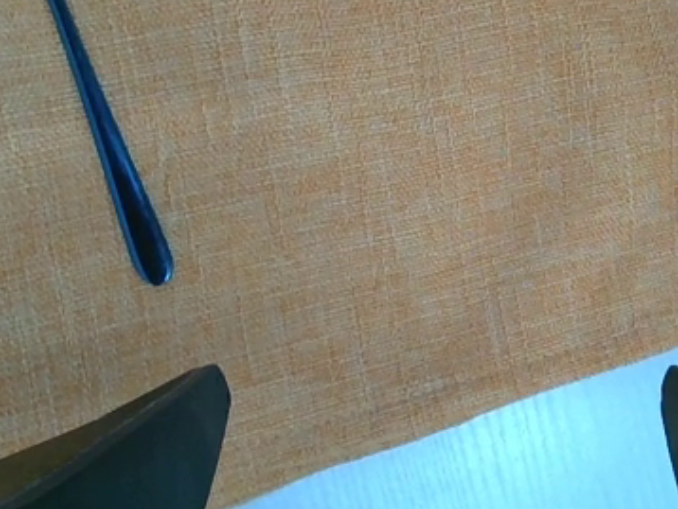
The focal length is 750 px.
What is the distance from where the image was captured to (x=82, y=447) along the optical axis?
105 millimetres

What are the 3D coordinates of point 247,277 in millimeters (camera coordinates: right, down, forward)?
(-29, 8, 247)

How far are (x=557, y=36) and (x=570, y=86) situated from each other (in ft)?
0.057

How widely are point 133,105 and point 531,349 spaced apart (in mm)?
153

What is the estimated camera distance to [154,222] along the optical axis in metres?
0.243

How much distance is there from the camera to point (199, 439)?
13.8 centimetres

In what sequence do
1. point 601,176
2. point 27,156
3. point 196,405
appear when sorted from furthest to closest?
point 601,176, point 27,156, point 196,405

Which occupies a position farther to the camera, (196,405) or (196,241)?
(196,241)

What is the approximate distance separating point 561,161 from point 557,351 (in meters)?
0.067

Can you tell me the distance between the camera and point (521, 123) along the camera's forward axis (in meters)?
0.256

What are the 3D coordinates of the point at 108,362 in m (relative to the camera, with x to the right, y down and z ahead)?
(-0.071, 0.034, 0.242)

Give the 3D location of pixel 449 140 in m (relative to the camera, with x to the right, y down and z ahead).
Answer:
(0.038, -0.039, 0.254)

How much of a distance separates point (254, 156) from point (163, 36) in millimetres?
44

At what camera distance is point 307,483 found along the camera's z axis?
25.4 cm

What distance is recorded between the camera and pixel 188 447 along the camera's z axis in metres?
0.133

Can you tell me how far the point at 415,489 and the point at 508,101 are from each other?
0.461 ft

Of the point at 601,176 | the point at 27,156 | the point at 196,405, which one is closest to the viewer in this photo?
the point at 196,405

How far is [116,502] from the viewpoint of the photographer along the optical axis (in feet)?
0.349

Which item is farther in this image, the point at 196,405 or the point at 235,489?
the point at 235,489

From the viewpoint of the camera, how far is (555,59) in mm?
256

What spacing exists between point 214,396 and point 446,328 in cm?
12.2

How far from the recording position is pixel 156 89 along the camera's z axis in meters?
0.242

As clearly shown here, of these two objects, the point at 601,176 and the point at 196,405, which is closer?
the point at 196,405
